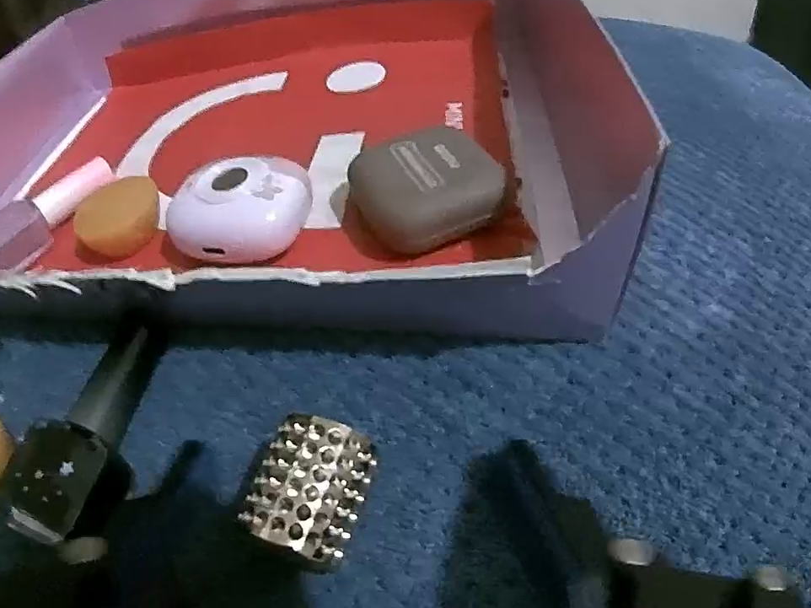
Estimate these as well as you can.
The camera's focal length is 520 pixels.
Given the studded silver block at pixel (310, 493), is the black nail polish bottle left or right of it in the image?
left
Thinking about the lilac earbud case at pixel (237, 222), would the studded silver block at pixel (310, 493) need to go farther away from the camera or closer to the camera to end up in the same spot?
farther
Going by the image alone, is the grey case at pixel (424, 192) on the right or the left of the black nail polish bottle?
right
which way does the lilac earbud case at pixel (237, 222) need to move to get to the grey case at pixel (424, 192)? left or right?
right
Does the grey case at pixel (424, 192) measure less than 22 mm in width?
no
